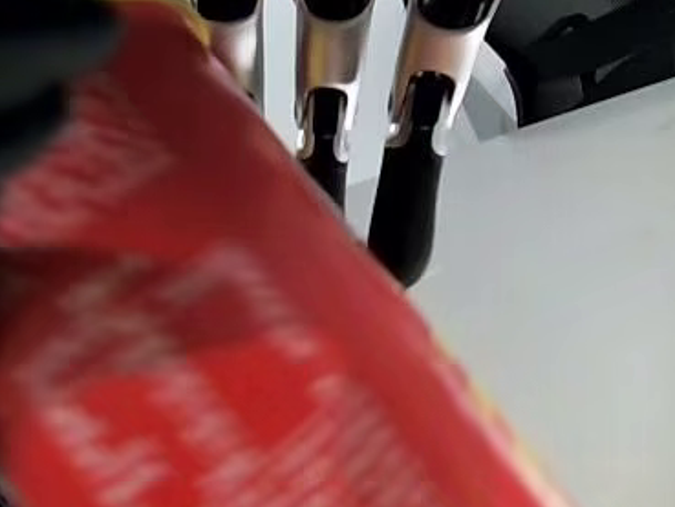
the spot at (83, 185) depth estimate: 6.9 cm
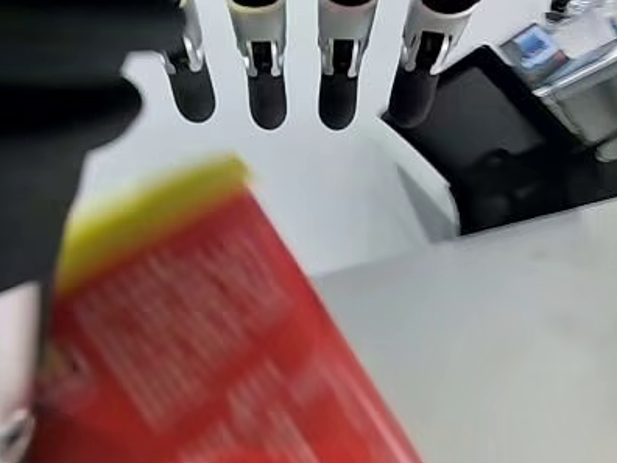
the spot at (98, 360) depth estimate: 10.9 cm
